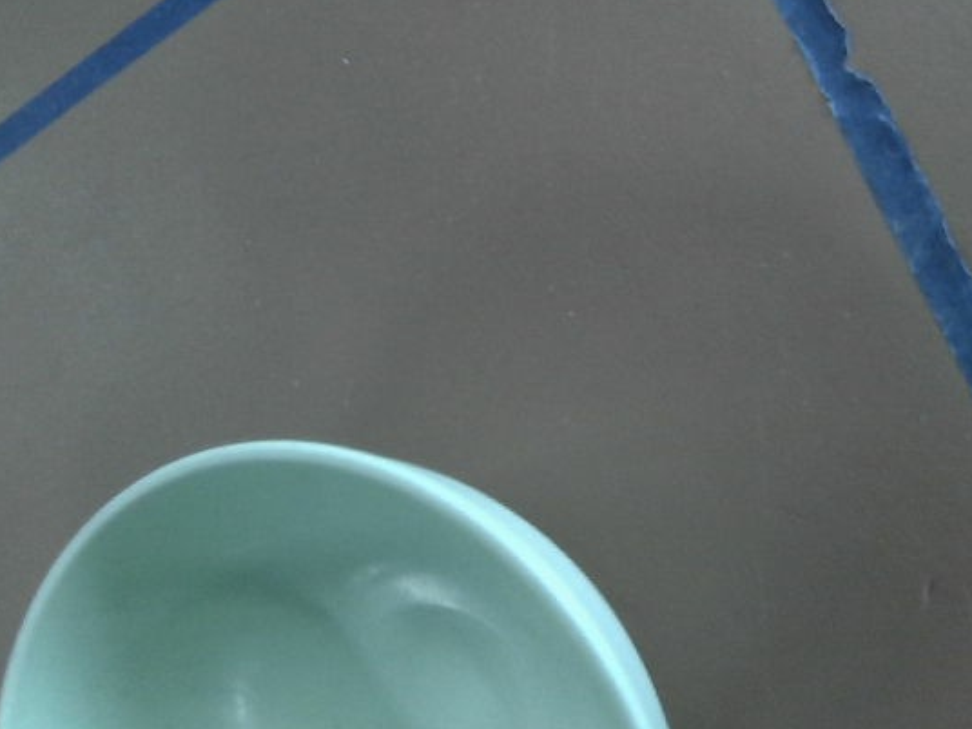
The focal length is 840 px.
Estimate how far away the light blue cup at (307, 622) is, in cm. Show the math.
Actual size ≈ 12.0 cm
Endpoints: (26, 622), (617, 622)
Size in the image = 617 - 26 = 591 px
Depth = focal length · actual size / size in the image = 840 · 12.0 / 591 = 17.1 cm
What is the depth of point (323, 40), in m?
0.21
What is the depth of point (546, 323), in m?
0.19
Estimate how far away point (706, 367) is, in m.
0.18
